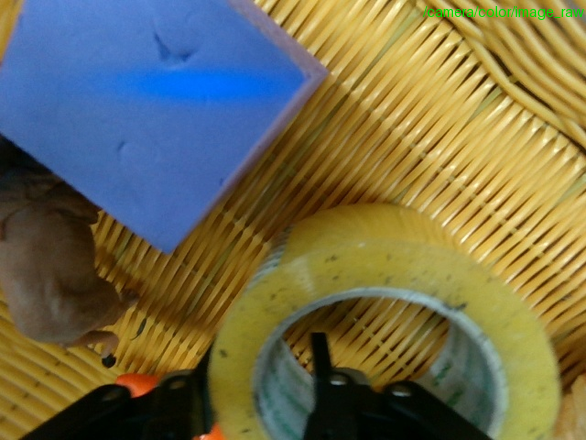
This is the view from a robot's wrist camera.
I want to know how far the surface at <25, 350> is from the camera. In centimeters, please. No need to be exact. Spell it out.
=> Seventeen centimetres.
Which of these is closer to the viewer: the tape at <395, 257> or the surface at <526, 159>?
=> The tape at <395, 257>.
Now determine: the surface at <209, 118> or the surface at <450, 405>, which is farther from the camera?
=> The surface at <450, 405>.
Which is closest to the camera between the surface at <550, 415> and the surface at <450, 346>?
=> The surface at <550, 415>.
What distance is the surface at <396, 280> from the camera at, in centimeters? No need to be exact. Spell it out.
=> Ten centimetres.
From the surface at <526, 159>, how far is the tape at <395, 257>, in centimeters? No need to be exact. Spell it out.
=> Seven centimetres.
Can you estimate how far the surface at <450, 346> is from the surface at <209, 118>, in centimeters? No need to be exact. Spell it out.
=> Fourteen centimetres.
